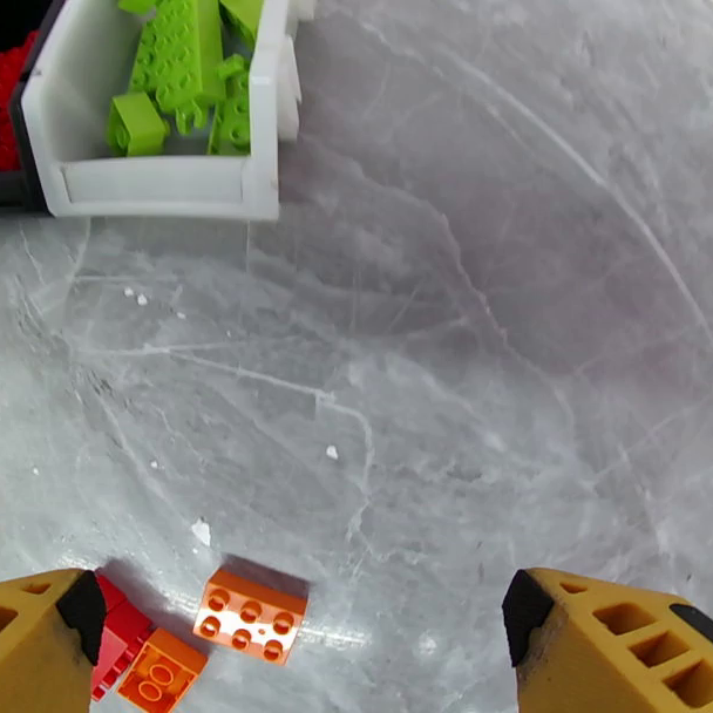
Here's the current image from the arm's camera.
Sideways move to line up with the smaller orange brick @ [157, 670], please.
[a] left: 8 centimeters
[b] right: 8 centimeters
a
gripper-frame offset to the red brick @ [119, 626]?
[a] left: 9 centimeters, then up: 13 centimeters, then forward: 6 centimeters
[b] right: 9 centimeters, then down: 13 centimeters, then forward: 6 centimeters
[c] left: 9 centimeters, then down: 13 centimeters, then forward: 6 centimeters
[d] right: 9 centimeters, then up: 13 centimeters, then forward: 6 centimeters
c
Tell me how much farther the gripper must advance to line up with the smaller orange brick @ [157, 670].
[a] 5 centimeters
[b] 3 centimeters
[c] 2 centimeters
a
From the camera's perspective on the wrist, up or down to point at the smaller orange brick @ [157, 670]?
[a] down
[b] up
a
